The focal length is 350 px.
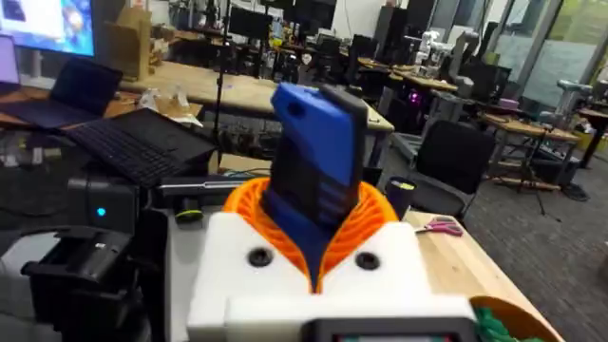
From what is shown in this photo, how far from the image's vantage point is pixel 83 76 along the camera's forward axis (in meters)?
1.65

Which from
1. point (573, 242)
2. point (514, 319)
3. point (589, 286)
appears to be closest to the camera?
point (514, 319)

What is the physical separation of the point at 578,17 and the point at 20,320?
6670mm

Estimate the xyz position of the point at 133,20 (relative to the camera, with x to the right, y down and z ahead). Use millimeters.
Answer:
(-1093, -914, 2173)

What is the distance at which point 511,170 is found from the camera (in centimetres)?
433.7

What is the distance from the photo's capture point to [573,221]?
3.61 meters

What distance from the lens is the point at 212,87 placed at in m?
2.54

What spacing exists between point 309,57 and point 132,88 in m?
3.96

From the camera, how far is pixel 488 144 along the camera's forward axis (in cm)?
209.0

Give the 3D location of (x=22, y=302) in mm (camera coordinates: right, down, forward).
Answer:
(-264, 126, 320)

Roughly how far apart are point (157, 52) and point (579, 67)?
5389mm

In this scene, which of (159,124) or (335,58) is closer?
(159,124)

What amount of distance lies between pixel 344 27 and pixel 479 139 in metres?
4.45

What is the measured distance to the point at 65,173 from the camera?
6.907 feet

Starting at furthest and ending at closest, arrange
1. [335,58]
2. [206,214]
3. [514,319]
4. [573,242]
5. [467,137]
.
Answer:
[335,58] → [573,242] → [467,137] → [514,319] → [206,214]

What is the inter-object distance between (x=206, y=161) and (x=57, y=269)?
0.88 m

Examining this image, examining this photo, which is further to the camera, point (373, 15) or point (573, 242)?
point (373, 15)

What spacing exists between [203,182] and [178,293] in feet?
0.27

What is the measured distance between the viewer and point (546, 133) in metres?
3.86

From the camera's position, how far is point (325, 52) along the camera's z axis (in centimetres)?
567.3

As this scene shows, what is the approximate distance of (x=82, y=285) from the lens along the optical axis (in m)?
0.29

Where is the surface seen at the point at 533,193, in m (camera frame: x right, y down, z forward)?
(2.745, 0.332, 4.226)

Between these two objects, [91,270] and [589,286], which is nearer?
[91,270]
